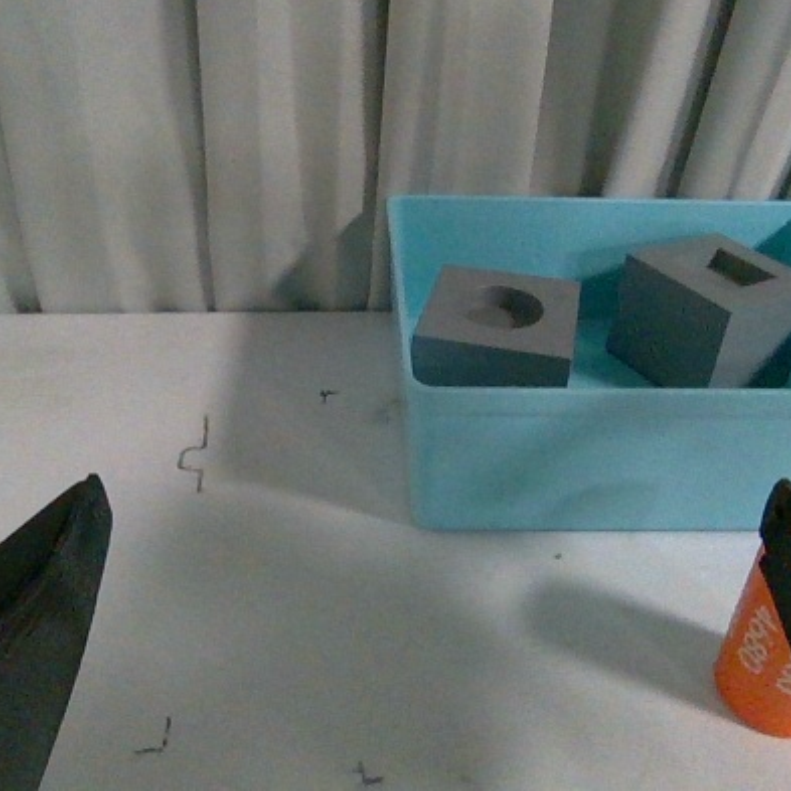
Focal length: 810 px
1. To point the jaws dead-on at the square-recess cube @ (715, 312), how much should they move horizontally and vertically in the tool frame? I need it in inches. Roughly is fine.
9 in to the right / 7 in down
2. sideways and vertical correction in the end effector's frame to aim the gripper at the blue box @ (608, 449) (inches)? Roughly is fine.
5 in to the right / 7 in down
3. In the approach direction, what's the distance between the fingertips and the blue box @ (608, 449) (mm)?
237 mm
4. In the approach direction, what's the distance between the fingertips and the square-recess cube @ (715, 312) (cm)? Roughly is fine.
35 cm
